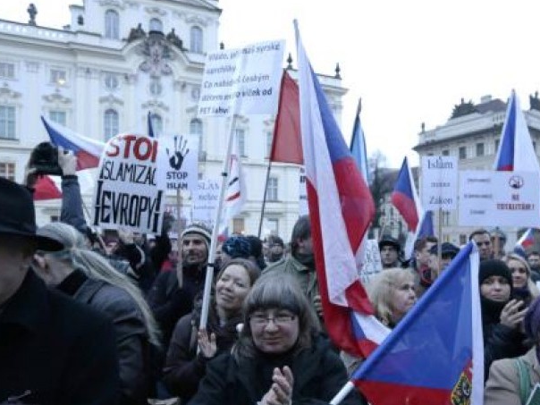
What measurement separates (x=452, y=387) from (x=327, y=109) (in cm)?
211

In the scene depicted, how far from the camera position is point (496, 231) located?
25.4ft

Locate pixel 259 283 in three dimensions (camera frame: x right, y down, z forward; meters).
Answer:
(-0.05, 0.40, 2.96)

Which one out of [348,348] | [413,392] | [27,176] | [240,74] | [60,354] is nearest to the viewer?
[60,354]

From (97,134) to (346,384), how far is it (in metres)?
40.1

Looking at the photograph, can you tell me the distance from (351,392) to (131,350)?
40.9 inches

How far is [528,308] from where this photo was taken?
301 centimetres

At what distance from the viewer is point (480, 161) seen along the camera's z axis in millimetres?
60781

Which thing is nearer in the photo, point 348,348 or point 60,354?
point 60,354

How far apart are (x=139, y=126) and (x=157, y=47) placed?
230 inches

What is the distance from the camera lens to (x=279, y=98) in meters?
5.26

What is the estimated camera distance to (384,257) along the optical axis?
282 inches

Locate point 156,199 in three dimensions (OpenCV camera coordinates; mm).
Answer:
(-1100, -27, 5871)

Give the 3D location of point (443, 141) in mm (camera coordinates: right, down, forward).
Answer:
(19548, -6837, 65906)

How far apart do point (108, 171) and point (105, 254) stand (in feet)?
3.53

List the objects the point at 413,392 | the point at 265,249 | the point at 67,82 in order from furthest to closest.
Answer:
1. the point at 67,82
2. the point at 265,249
3. the point at 413,392

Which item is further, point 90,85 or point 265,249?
point 90,85

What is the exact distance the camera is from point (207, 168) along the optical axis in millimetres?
43989

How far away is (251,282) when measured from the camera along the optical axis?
3.82m

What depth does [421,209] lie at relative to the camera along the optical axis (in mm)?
10515

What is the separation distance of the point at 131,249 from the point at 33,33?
124 ft

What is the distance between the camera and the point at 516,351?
137 inches

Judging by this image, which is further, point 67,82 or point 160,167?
point 67,82
